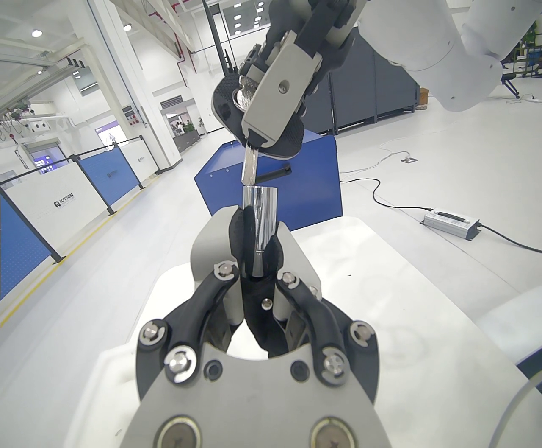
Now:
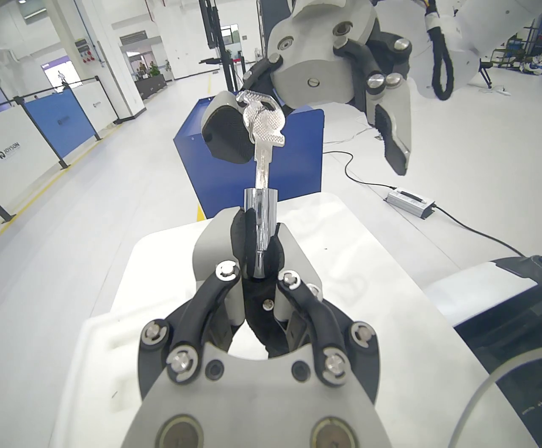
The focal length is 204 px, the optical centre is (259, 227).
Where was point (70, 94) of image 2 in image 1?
[118, 152]
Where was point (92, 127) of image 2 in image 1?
[136, 178]
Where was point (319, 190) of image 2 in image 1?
[341, 214]
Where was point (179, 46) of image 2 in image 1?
[209, 104]
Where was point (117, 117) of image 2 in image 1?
[158, 168]
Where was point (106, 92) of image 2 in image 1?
[148, 148]
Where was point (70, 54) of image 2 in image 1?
[118, 118]
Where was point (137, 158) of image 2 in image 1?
[173, 202]
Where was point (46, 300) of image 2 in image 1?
[83, 335]
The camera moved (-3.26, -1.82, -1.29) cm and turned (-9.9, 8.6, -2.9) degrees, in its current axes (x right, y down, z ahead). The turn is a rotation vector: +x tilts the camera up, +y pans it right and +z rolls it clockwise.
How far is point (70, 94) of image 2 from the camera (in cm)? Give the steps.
Match in image 1: (118, 152)
Lens distortion: too large to triangulate
Depth ≈ 352.5 cm
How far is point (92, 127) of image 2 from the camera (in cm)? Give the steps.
Match in image 1: (136, 178)
Lens distortion: too large to triangulate
Depth ≈ 402.2 cm
